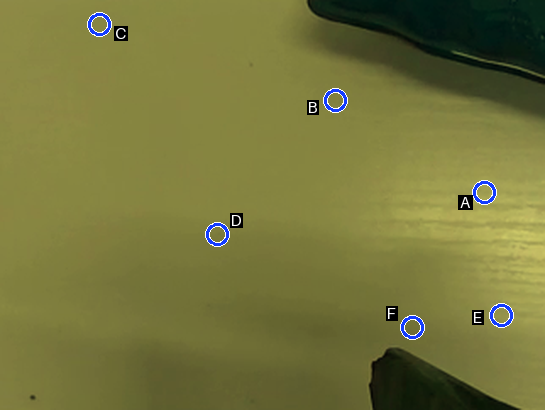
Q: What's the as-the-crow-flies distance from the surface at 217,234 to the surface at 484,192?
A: around 9.3 cm
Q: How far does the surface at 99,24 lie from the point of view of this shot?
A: around 26.7 cm
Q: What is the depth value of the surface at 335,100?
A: around 24.5 cm
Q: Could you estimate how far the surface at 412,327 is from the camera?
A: around 23.1 cm
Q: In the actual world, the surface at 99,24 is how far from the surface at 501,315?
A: around 18.5 cm
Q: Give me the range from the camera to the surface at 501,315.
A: around 22.6 cm
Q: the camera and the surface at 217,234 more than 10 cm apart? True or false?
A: true
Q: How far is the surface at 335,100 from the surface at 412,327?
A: around 8.3 cm
